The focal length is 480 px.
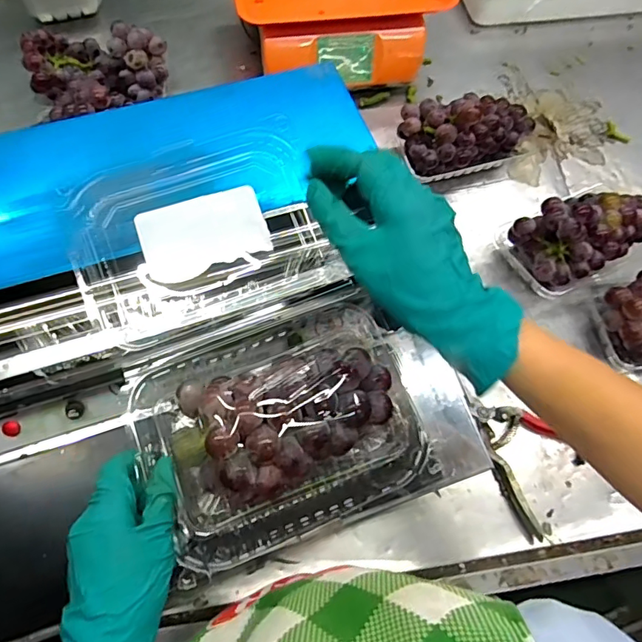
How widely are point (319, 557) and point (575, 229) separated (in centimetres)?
46.0

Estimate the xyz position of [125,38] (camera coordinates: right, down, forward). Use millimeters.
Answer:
(-275, -399, 640)

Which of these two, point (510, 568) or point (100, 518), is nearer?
point (100, 518)

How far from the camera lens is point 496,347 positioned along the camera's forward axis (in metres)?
0.271

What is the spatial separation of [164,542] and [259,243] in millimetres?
236

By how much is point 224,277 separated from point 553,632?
1.006ft

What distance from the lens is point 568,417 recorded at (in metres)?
0.290

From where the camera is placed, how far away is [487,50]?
0.829 metres

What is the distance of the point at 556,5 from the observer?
840mm

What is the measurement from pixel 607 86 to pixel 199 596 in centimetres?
95.3

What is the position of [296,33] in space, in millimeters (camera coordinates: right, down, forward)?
(-36, -417, 676)

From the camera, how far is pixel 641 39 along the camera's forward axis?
34.61 inches

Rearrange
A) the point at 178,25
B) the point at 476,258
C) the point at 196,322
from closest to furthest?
the point at 196,322
the point at 476,258
the point at 178,25

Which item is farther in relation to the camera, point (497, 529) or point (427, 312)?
point (497, 529)

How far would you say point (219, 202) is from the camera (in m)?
0.411

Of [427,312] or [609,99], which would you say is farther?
[609,99]

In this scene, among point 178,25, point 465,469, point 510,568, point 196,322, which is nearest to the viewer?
point 196,322

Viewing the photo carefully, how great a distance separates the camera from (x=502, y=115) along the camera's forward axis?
65.8 cm

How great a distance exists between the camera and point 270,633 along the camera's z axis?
9.85 inches

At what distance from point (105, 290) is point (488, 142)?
540mm

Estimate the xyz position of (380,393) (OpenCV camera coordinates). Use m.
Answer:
(0.043, 0.052, 0.364)

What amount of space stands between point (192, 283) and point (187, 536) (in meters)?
0.193

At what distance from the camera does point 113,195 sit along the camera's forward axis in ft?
1.280
